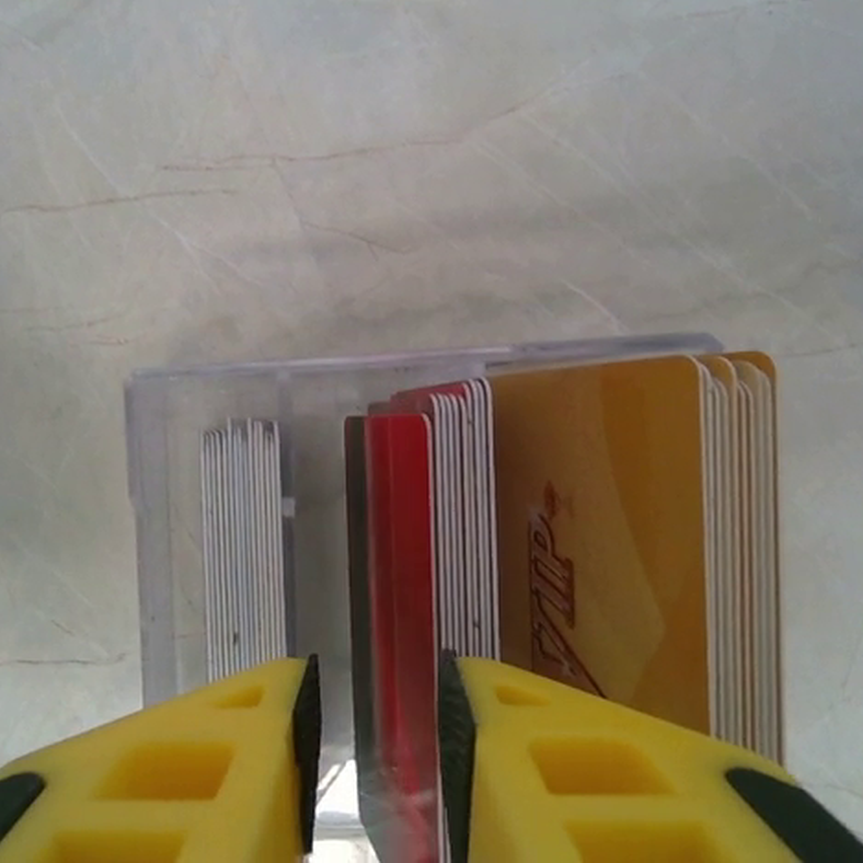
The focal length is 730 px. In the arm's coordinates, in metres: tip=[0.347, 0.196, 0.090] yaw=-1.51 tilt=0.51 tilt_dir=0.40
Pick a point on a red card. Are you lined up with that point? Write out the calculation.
Red card: pixel (405, 604)
Where the gripper would land: (395, 662)
Offset right in the image ≈ 0.002 m
Offset up in the image ≈ 0.009 m
Image right, in the arm's axes = (cos(yaw), sin(yaw)) = (cos(-1.51), sin(-1.51)) = (0.061, -0.998)
Image up, in the arm's axes = (-sin(yaw), cos(yaw)) = (0.998, 0.061)
Move = offset right × image right + offset up × image up = 0.002 × (0.061, -0.998) + 0.009 × (0.998, 0.061) = (0.009, -0.001) m
Goal = tip + move = (0.347, 0.196) + (0.009, -0.001) = (0.356, 0.195) m
Distance to move = √(0.009² + (-0.001)²) = 0.009 m
Lined up (within 0.02 m)? 0.009 < 0.02, so yes
